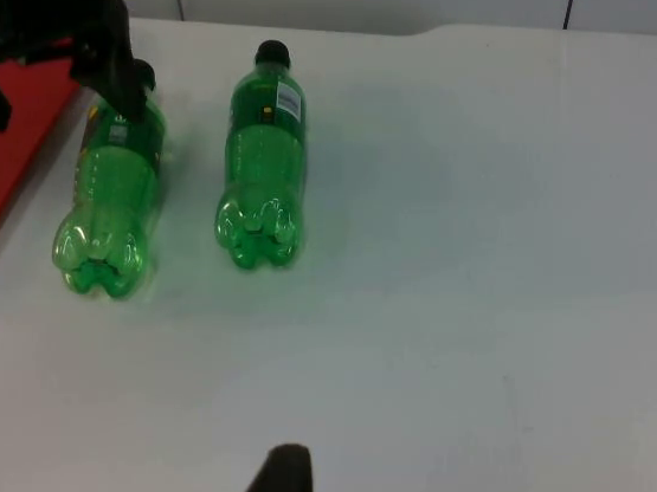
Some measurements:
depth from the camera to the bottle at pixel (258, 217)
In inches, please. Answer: Looks like 19.3 inches.
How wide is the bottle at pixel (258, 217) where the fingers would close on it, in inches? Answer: 2.3 inches or so.
